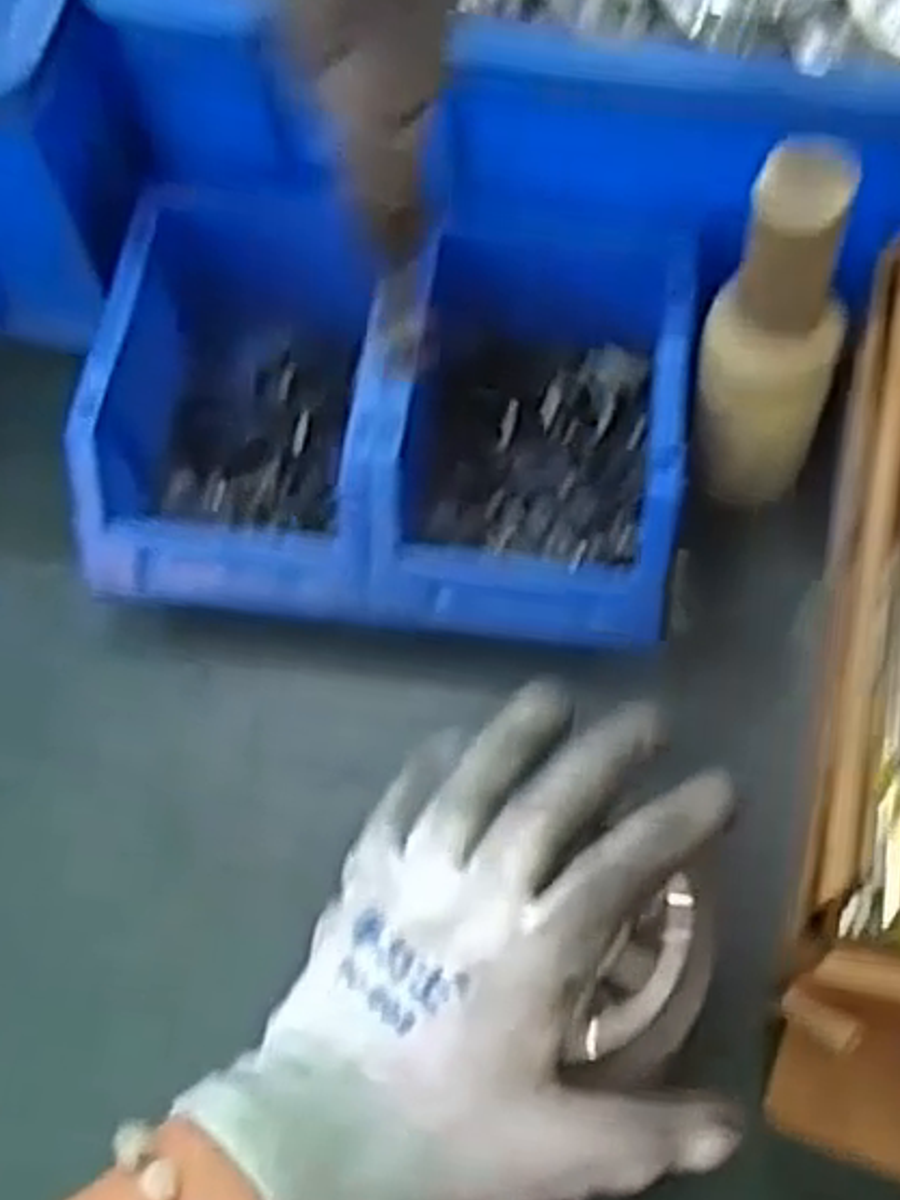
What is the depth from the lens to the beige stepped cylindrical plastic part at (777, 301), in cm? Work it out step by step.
Edge pixels: (825, 140), (732, 507)
Real span across the view ≈ 13.2 cm
Span in the image = √((825 − 732)² + (507 − 140)²) = 379 px
Focal length ≈ 1400 px
Distance from the camera = focal length × real span / span in the image = 1400 × 13.2 / 379 = 48.8 cm
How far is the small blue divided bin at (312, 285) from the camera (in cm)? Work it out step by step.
Edge pixels: (74, 393), (688, 454)
Real span across the view ≈ 23.8 cm
Span in the image = √((688 − 74)² + (454 − 393)²) = 617 px
Distance from the camera = focal length × real span / span in the image = 1400 × 23.8 / 617 = 54.0 cm
